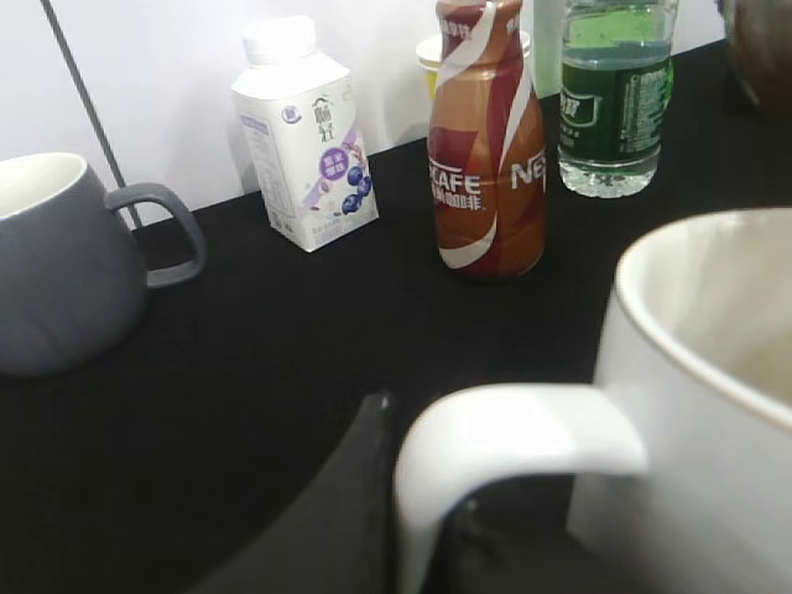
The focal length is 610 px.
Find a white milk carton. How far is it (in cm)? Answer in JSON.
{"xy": [311, 137], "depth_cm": 33.7}
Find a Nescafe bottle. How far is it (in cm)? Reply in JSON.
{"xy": [485, 149], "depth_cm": 27.6}
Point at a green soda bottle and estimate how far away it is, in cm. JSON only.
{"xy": [615, 100], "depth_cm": 34.1}
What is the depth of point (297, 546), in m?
0.069
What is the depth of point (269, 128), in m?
0.332
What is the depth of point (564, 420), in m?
0.074
